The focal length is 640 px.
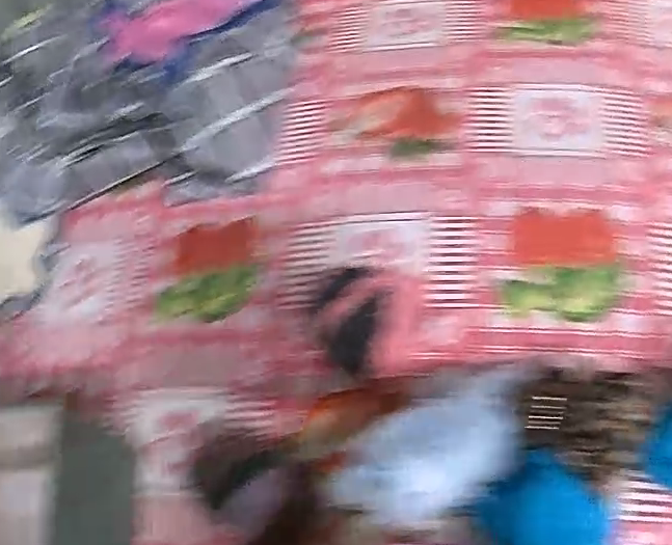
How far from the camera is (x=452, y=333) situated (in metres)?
0.388

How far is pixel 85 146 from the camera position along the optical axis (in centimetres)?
51.0

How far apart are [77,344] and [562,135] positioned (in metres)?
0.393

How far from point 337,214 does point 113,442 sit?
0.708 feet

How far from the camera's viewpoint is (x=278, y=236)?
0.461 m

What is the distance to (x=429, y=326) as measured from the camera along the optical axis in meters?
0.394

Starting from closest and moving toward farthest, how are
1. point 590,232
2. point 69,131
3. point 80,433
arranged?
point 80,433 → point 590,232 → point 69,131

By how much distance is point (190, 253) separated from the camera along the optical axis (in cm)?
47.8

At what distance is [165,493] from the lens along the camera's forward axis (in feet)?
1.281

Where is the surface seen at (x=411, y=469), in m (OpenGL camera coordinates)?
(0.032, -0.083, -0.262)

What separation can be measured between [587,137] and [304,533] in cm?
33.2

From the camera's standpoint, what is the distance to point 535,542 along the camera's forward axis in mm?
261

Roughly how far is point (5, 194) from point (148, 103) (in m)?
0.147

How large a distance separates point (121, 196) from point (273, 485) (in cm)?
31.8

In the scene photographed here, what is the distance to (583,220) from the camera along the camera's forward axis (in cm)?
40.1

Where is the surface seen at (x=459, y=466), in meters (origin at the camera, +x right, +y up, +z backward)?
(0.054, -0.083, -0.264)

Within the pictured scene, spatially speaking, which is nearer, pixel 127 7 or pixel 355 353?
pixel 355 353

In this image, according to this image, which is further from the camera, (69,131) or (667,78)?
(69,131)

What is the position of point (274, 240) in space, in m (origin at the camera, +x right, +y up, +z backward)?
(-0.043, 0.024, -0.460)

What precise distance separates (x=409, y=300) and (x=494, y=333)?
2.31 inches

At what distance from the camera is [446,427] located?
28.1 centimetres

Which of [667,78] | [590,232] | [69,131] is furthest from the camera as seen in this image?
[69,131]
